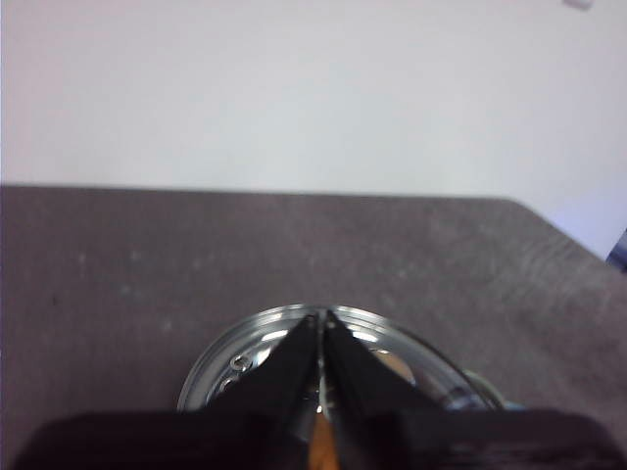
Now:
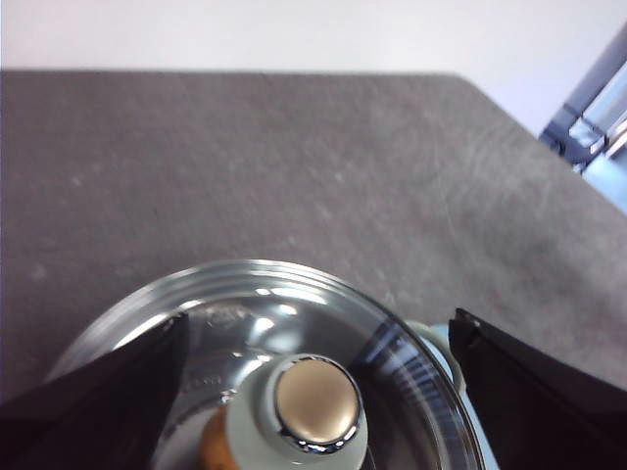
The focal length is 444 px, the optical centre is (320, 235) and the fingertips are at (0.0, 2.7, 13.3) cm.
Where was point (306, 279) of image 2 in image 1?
[375, 327]
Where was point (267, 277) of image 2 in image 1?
[344, 322]
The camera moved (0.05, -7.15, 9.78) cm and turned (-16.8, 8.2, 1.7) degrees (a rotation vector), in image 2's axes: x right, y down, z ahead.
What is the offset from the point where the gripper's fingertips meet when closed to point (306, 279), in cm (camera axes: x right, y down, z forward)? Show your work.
In image 1: (375, 327)
Lens distortion: small
With the camera's turn undone = (375, 327) rotated by (16.8, -8.2, -1.7) degrees = (311, 194)
Parallax in y = 194 - 279 = -85 px
Pixels from centre = 194 - 235 = -41 px
Depth = (focal length · move down - pixels from centre · move ahead) / parallax = (444 · (-7.15) - (-41) · 9.78) / (-85) = (-3174.6 - (-400.98)) / (-85) = -2773.62 / (-85) = 32.6 cm
Right of the camera = (x - centre x) · depth / focal length = (306 - 320) · 32.6 / 444 = -1.0 cm
Down from the camera = (y - centre y) · depth / focal length = (279 - 235) · 32.6 / 444 = 3.2 cm
From the fingertips = (right, down, depth) - fingertips = (-1.0, 3.2, 32.6) - (0.0, 2.7, 13.3) = (-1.0, 0.5, 19.3) cm
If I closed now, would that point be between the fingertips? no
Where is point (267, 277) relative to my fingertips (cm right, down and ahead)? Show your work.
In image 1: (344, 322)
Lens distortion: small
With the camera's turn undone = (344, 322) rotated by (16.8, -8.2, -1.7) degrees = (281, 191)
Parallax in y = 191 - 277 = -86 px
Pixels from centre = 191 - 235 = -44 px
Depth = (focal length · move down - pixels from centre · move ahead) / parallax = (444 · (-7.15) - (-44) · 9.78) / (-86) = (-3174.6 - (-430.32)) / (-86) = -2744.28 / (-86) = 31.9 cm
Right of the camera = (x - centre x) · depth / focal length = (267 - 320) · 31.9 / 444 = -3.8 cm
Down from the camera = (y - centre y) · depth / focal length = (277 - 235) · 31.9 / 444 = 3.0 cm
From the fingertips = (right, down, depth) - fingertips = (-3.8, 3.0, 31.9) - (0.0, 2.7, 13.3) = (-3.8, 0.3, 18.6) cm
If I closed now, would that point be between the fingertips? no
